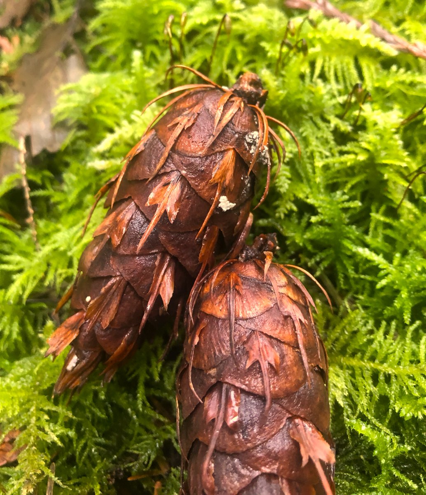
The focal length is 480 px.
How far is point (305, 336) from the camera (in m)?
0.071
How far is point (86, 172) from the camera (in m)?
0.111
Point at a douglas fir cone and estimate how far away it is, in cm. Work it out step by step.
Pixel: (165, 220)
Endpoints: (61, 391), (254, 74)
Apparent size = √((254 − 61)² + (391 − 74)²) = 371 px
True size ≈ 5.9 cm
Depth = focal length × true size / apparent size = 480 × 5.9 / 371 = 7.6 cm
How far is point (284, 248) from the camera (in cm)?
10.1
